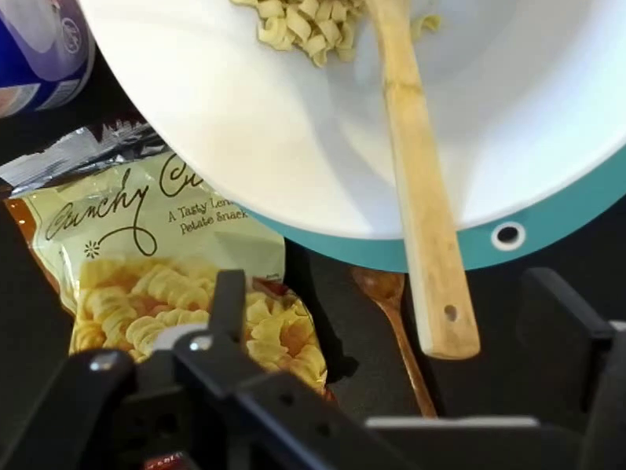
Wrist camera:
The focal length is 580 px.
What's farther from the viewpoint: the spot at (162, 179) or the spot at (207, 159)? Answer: the spot at (162, 179)
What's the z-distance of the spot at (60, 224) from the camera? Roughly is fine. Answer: Estimated at 42 centimetres.
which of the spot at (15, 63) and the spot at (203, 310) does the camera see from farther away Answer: The spot at (203, 310), by depth.
